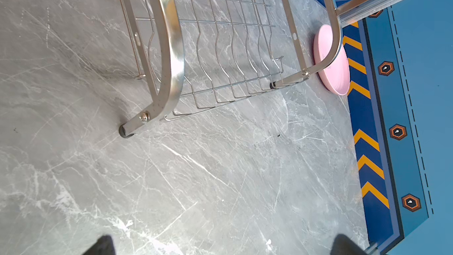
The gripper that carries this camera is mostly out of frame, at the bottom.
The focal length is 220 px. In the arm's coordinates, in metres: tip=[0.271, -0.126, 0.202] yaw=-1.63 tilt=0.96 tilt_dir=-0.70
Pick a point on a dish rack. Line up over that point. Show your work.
Dish rack: pixel (170, 39)
Where the gripper would land: (103, 210)
Gap right in the image ≈ -0.010 m (as if seen from straight overhead; perspective puts the point's pixel right of the landing spot)
Gap up in the image ≈ 0.110 m
Image right, in the arm's axes = (cos(yaw), sin(yaw)) = (cos(-1.63), sin(-1.63)) = (-0.059, -0.998)
Image up, in the arm's axes = (-sin(yaw), cos(yaw)) = (0.998, -0.059)
Move = gap right * image right + gap up * image up = -0.010 * (-0.059, -0.998) + 0.110 * (0.998, -0.059) = (0.110, 0.003) m
Target = tip + move = (0.271, -0.126) + (0.110, 0.003) = (0.381, -0.123) m
Distance to move = sqrt(0.110^2 + 0.003^2) = 0.110 m
Lined up before the move (within 0.02 m)? 0.110 >= 0.02, so no
